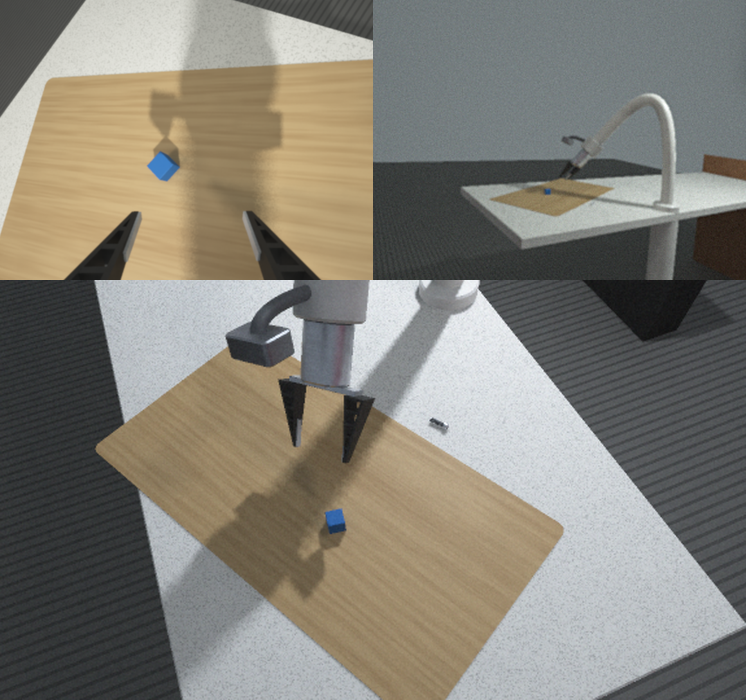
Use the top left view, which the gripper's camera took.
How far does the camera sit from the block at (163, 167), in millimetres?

That's 188 mm.

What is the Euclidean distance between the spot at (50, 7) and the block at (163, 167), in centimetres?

roughly 179.6 cm

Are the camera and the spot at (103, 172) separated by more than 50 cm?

No.

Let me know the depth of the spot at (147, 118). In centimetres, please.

Roughly 23.1 cm.

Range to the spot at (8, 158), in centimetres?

I'd say 28.3 cm.

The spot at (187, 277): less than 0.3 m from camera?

Yes.

